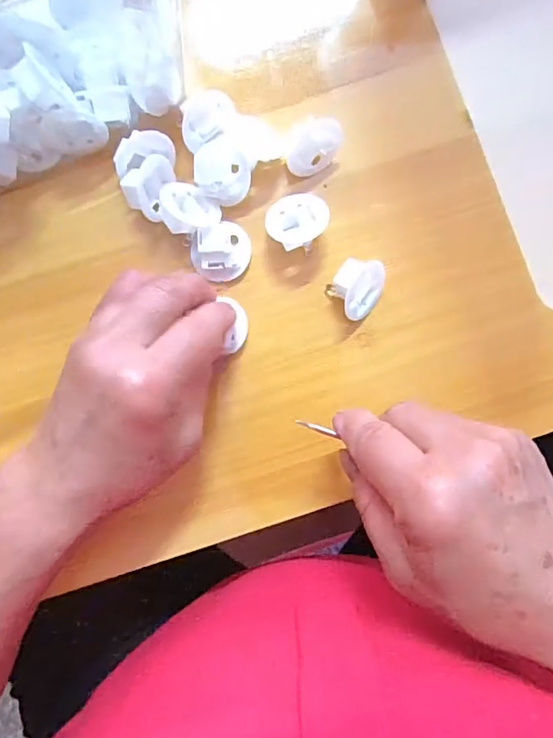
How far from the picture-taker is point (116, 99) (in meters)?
0.28

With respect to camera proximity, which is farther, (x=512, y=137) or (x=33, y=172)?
(x=512, y=137)

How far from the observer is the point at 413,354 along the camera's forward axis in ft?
0.97

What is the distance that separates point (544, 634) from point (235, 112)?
11.06 inches

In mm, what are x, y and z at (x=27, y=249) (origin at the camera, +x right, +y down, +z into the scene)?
(-140, -67, 296)

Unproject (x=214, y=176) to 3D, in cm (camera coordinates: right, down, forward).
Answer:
(-3.2, -10.1, 27.6)

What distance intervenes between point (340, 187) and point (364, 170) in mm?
16

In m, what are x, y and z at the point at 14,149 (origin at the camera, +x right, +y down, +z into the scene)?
(-0.136, -0.114, 0.273)

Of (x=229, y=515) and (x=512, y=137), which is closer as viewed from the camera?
(x=229, y=515)

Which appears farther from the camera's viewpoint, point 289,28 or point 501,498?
point 289,28

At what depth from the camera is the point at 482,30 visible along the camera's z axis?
0.34m

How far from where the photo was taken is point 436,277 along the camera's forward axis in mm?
296

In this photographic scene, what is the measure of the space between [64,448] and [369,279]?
0.17 metres

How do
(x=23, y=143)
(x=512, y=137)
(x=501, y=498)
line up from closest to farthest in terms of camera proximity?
(x=501, y=498), (x=23, y=143), (x=512, y=137)

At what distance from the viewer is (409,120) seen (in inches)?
11.53

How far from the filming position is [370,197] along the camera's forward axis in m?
0.30

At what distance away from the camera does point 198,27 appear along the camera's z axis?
0.940ft

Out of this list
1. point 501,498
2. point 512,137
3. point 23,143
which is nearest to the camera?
point 501,498

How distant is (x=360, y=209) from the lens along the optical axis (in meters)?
0.30

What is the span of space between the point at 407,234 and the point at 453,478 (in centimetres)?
15.9

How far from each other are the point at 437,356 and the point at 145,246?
17.4 cm

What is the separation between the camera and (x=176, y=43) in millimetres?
283

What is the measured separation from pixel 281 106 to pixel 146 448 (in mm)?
202
